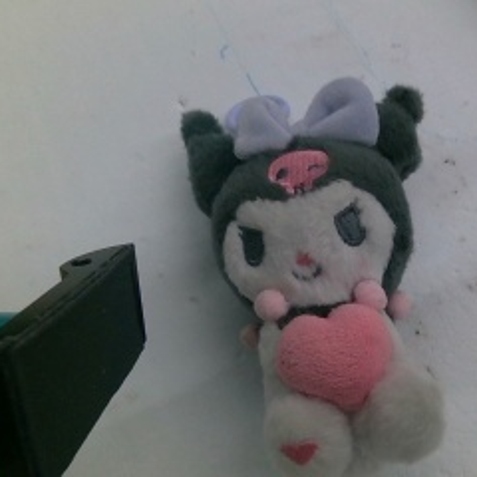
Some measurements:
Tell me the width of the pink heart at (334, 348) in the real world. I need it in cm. 2.6 cm.
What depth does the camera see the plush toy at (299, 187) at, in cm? 12.4 cm.
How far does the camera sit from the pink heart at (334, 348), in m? 0.104 m.
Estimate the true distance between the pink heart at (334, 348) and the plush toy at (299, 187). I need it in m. 0.046 m.
